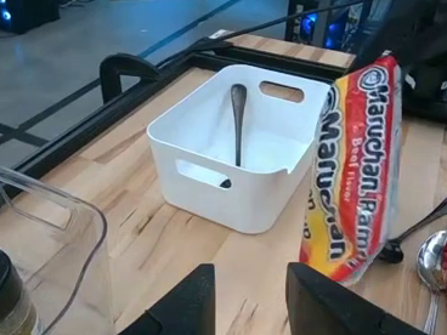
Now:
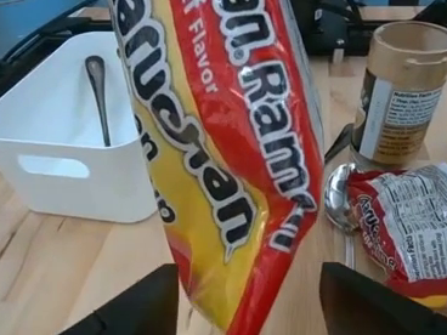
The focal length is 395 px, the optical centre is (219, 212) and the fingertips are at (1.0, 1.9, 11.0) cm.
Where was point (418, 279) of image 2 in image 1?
out of view
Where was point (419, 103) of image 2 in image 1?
out of view
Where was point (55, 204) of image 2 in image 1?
[191, 204]
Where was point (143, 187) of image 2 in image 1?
[265, 209]
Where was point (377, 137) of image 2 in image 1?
out of view
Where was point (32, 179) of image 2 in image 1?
[181, 179]
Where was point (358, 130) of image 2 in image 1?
out of view
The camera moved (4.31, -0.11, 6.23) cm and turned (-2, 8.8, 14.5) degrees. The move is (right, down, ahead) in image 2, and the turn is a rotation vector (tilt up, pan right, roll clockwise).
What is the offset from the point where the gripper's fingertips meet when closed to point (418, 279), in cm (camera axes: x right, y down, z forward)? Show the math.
In image 1: out of view, so can't triangulate
Depth ≈ 21.4 cm
Right of the camera = (x - centre x) × depth / focal length = (418 - 219) × 21.4 / 395 = 10.8 cm
Down from the camera = (y - centre y) × depth / focal length = (279 - 212) × 21.4 / 395 = 3.6 cm
Offset = (right, down, depth) - fingertips = (10.8, 3.6, 21.4) - (1.0, 1.9, 11.0) = (9.8, 1.7, 10.4) cm
Between the fingers? no
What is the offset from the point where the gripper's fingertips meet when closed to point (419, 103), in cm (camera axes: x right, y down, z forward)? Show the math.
In image 1: out of view, so can't triangulate
Depth ≈ 29.1 cm
Right of the camera ≈ 14.9 cm
Down from the camera ≈ -8.1 cm
Offset = (right, down, depth) - fingertips = (14.9, -8.1, 29.1) - (1.0, 1.9, 11.0) = (13.9, -10.0, 18.1) cm
Between the fingers? no
